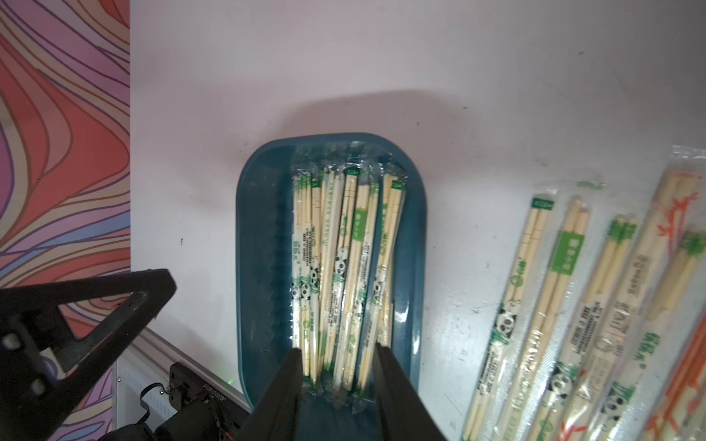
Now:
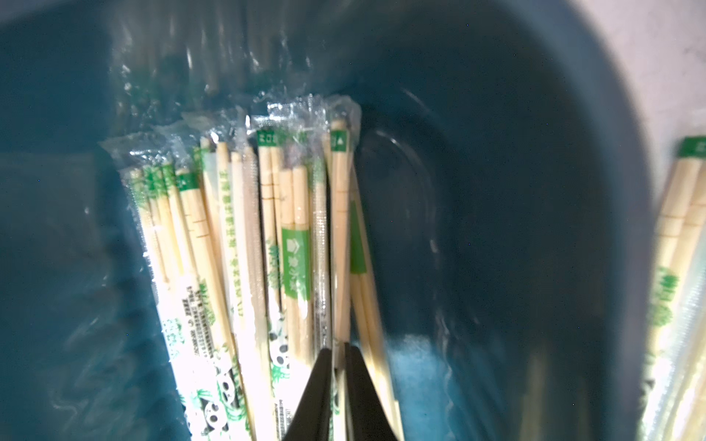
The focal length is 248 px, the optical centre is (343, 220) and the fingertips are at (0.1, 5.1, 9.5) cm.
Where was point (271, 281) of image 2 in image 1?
[342, 232]
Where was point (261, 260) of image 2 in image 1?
[338, 222]
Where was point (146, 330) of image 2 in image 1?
[284, 245]
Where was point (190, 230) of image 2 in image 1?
[312, 204]
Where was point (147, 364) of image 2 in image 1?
[280, 261]
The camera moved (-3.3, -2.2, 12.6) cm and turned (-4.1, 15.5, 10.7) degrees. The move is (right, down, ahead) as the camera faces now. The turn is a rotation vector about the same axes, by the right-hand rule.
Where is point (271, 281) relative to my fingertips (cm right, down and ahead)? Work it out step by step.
Match in image 1: (342, 232)
Lens distortion: small
Corrected for the turn = (342, 232) rotated by (4.1, -15.5, -10.7) degrees = (274, 221)
Disparity in y = 221 - 281 = -60 px
Pixels from centre = 221 - 220 = 1 px
Depth = (focal length * move down - pixels from centre * move ahead) / disparity = (248 * (-2.2) - 1 * 12.6) / (-60) = (-545.6 - 12.6) / (-60) = -558.2 / (-60) = 9.3 cm
Right of the camera ~ -2.7 cm
Down from the camera ~ 2.1 cm
Offset = (right, down, depth) - fingertips = (-2.7, 2.1, 9.3) - (0.1, 5.1, 9.5) = (-2.8, -3.0, -0.2) cm
Would the fingertips close on that exact spot? no
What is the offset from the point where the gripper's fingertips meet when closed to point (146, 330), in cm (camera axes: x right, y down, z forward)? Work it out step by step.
Match in image 1: (284, 245)
Lens distortion: small
Corrected for the turn = (284, 245) rotated by (4.1, -15.5, -10.7) degrees = (212, 247)
Disparity in y = 247 - 330 = -83 px
Pixels from centre = 247 - 220 = 27 px
Depth = (focal length * move down - pixels from centre * move ahead) / disparity = (248 * (-2.2) - 27 * 12.6) / (-83) = (-545.6 - 340.2) / (-83) = -885.8 / (-83) = 10.7 cm
Right of the camera ~ -8.5 cm
Down from the camera ~ 4.5 cm
Offset = (right, down, depth) - fingertips = (-8.5, 4.5, 10.7) - (0.1, 5.1, 9.5) = (-8.6, -0.6, 1.2) cm
Would the fingertips close on that exact spot? no
